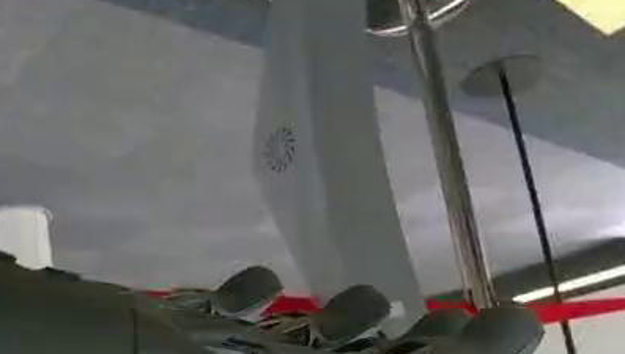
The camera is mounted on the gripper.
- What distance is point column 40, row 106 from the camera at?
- about 2.06 m
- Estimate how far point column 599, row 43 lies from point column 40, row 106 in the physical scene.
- about 1.80 m
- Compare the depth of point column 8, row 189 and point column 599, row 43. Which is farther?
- point column 8, row 189
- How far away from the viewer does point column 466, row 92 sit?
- about 2.44 m
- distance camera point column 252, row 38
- about 1.90 m
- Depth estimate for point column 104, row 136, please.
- about 2.34 m
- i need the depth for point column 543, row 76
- about 2.42 m
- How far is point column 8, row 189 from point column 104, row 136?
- about 0.59 m
